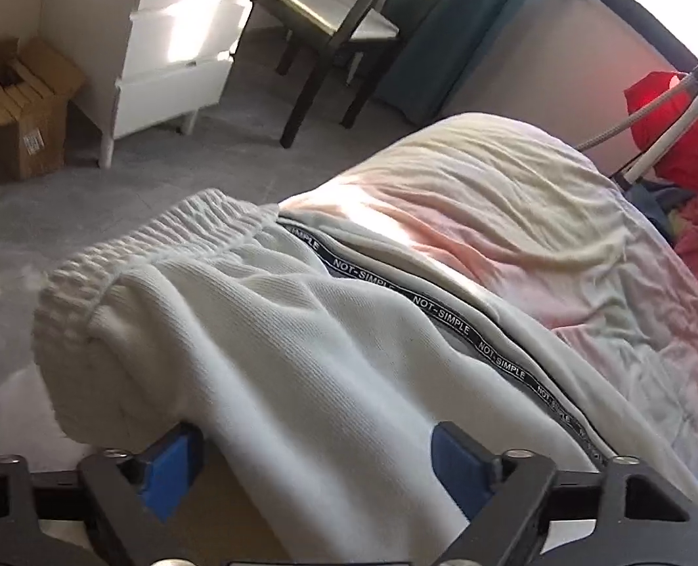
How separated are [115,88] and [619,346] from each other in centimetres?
105.1

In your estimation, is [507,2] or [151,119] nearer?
[151,119]

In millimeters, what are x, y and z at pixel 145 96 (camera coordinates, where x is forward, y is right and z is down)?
(1013, -467, -445)

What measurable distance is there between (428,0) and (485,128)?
48.58 inches

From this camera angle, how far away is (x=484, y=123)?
64.9 cm

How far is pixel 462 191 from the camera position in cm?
49.0

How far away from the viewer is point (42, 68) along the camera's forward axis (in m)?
0.93

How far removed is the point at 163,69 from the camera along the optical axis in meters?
0.98

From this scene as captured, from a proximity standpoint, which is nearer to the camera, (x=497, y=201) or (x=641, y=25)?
(x=497, y=201)

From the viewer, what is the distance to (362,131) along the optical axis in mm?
1686

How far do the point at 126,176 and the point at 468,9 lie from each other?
128.7 centimetres

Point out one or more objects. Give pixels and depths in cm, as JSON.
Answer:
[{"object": "bed", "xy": [609, 248], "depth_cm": 55.3}]

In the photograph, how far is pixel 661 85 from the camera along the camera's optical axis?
45.93 inches

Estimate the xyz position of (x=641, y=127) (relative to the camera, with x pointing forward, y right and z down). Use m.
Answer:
(1.244, 0.893, -0.484)

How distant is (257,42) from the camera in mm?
1760

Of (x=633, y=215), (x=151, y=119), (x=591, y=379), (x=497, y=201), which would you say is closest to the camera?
(x=591, y=379)

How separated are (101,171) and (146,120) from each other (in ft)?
0.58

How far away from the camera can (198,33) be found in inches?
38.56
